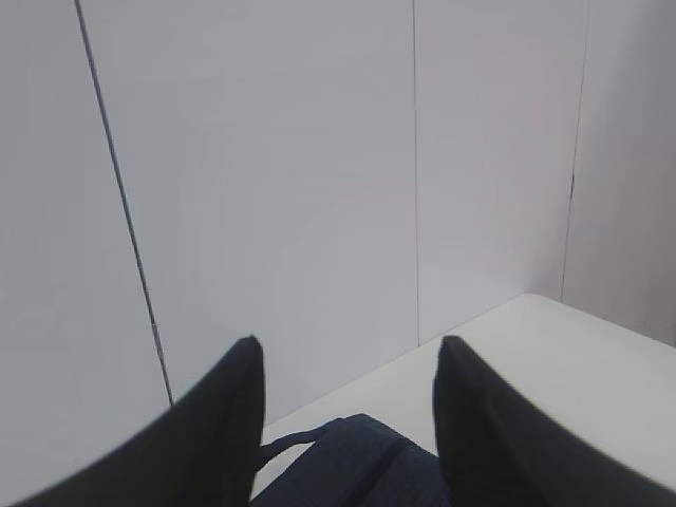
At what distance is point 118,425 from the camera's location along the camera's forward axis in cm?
50.4

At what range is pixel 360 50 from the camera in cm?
53.0

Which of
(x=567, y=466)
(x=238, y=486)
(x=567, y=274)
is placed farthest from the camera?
(x=567, y=274)

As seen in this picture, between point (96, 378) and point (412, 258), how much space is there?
1.247ft

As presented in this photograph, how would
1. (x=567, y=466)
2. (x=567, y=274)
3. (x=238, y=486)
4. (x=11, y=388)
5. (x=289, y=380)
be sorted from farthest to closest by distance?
1. (x=567, y=274)
2. (x=289, y=380)
3. (x=11, y=388)
4. (x=238, y=486)
5. (x=567, y=466)

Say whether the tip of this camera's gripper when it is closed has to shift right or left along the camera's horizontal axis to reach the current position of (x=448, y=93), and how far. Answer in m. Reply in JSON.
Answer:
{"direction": "right", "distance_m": 0.127}

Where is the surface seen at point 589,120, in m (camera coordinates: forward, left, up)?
(0.782, -0.376, 0.172)

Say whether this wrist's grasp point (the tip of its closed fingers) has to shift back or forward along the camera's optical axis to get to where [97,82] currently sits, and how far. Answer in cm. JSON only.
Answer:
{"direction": "forward", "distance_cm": 28.7}

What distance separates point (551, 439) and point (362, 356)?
0.603 metres

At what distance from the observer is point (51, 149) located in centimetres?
40.2

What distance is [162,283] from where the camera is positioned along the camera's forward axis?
1.597 ft

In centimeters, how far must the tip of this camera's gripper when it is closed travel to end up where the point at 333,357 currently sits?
53.1

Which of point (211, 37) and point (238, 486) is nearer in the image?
point (238, 486)

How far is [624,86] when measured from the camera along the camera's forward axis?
0.803m

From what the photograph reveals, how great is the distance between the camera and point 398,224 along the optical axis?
63.3 centimetres

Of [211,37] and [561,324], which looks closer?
[211,37]

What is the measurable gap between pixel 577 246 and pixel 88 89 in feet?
2.491

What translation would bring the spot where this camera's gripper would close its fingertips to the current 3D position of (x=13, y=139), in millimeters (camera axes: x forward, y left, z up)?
(267, 243, 107)

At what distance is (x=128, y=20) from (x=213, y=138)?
4.50 inches

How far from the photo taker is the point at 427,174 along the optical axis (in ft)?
2.078

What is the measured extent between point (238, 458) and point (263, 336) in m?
0.485

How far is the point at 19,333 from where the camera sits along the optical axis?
0.430m

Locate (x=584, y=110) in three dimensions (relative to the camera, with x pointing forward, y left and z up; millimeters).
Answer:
(766, -360, 184)

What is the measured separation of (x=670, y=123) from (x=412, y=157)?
0.580 meters

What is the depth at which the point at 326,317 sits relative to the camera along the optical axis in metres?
0.614

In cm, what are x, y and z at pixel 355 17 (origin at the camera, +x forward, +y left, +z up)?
(51.6, -1.7, 21.6)

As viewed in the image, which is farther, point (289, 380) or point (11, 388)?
point (289, 380)
